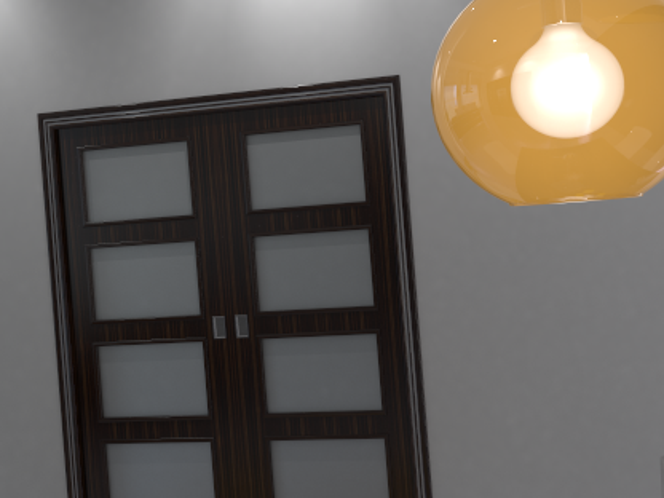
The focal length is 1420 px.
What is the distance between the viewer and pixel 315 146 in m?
6.14

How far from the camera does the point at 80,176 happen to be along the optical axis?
21.4 feet

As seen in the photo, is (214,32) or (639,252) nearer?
(639,252)

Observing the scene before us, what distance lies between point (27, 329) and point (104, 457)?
2.28 ft

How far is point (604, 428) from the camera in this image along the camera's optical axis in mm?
5737

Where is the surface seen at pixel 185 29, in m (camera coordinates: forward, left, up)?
(6.28, 0.65, 0.98)

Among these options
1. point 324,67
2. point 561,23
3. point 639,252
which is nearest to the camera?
point 561,23

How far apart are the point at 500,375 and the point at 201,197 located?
1554 millimetres

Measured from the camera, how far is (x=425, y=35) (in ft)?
19.4

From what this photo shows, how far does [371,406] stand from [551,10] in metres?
4.53

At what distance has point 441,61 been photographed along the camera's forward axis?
1795 mm

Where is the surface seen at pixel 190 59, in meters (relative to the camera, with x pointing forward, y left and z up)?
(6.28, 0.63, 0.84)

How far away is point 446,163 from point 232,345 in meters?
1.28

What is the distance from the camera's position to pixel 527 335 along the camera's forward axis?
5825mm

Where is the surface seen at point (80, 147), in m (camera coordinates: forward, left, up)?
(6.52, 1.15, 0.47)

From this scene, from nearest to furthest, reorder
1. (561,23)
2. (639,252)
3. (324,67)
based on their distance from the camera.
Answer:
(561,23) → (639,252) → (324,67)

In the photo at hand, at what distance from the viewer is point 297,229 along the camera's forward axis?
20.3ft

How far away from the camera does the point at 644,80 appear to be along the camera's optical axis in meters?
1.68

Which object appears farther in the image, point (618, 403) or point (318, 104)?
point (318, 104)

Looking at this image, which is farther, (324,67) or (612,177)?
(324,67)

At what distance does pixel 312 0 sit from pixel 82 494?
2.50 m

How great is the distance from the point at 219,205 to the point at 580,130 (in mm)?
4687

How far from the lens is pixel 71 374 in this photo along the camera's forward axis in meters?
6.58
